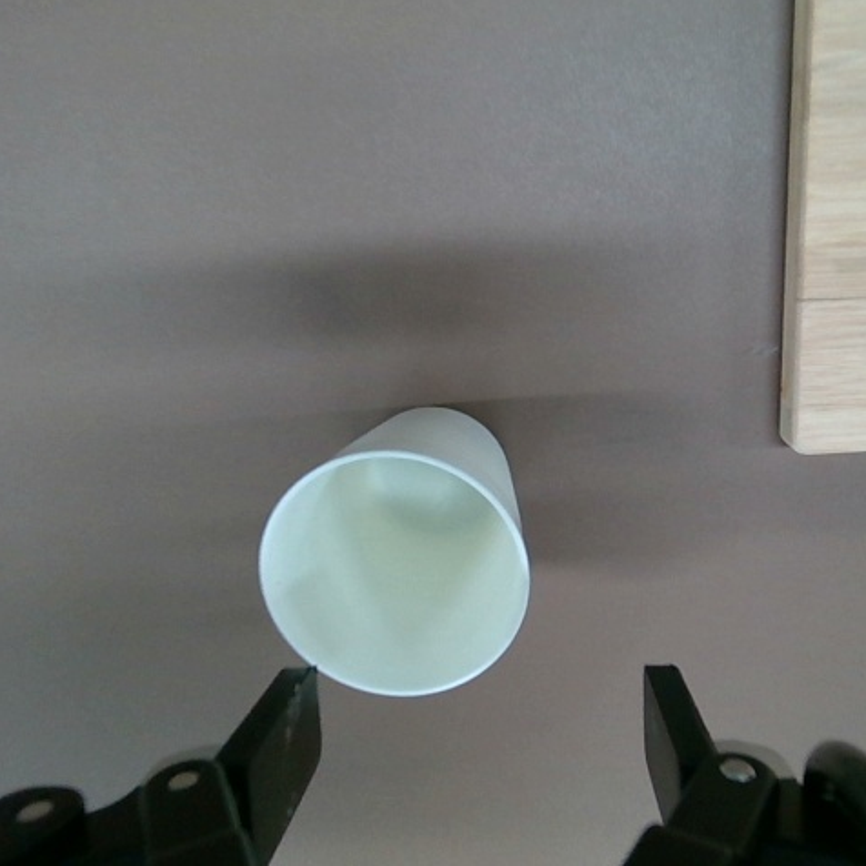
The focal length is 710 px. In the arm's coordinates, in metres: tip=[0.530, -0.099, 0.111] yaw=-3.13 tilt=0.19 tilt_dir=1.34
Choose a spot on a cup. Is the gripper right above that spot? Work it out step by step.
Cup: at (393, 555)
Where the gripper would land: (496, 564)
Gap right in the image ≈ -0.040 m
Gap up in the image ≈ -0.014 m
Image right, in the arm's axes = (cos(yaw), sin(yaw)) = (cos(-3.13), sin(-3.13)) = (-1.000, -0.012)
Image up, in the arm's axes = (-sin(yaw), cos(yaw)) = (0.012, -1.000)
Move = gap right × image right + gap up × image up = -0.040 × (-1.000, -0.012) + (-0.014) × (0.012, -1.000) = (0.040, 0.014) m
New position = tip + move = (0.530, -0.099) + (0.040, 0.014) = (0.570, -0.085) m
Distance to move = √(0.040² + 0.014²) = 0.042 m
Lined up (within 0.02 m)? 0.042 ≥ 0.02, so no
